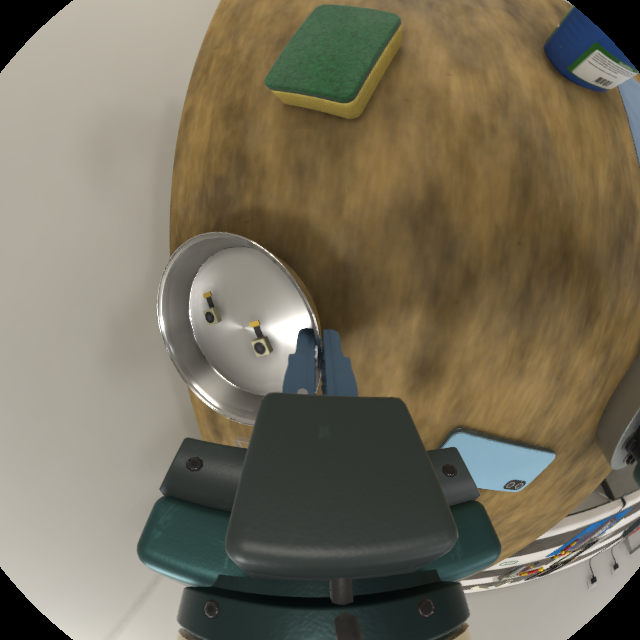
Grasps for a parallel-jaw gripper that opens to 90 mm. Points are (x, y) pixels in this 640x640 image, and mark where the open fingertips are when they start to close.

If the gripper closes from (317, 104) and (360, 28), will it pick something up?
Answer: No

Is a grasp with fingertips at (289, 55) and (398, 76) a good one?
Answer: Yes

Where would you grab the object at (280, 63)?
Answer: [[272, 97], [393, 82]]

